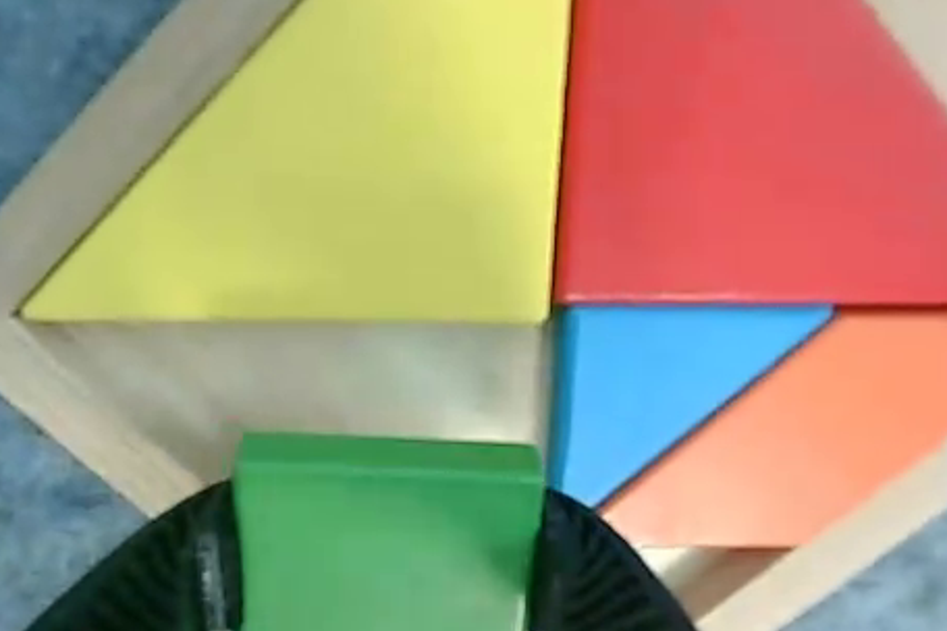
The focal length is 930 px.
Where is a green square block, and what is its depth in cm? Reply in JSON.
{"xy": [387, 549], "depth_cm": 11.2}
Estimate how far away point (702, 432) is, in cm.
12.8
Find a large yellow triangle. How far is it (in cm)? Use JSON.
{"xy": [368, 175], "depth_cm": 11.7}
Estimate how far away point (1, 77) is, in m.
0.123
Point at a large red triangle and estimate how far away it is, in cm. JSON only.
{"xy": [765, 154], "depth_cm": 11.5}
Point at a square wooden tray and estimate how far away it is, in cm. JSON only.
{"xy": [150, 403], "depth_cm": 13.9}
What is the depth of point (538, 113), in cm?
11.4
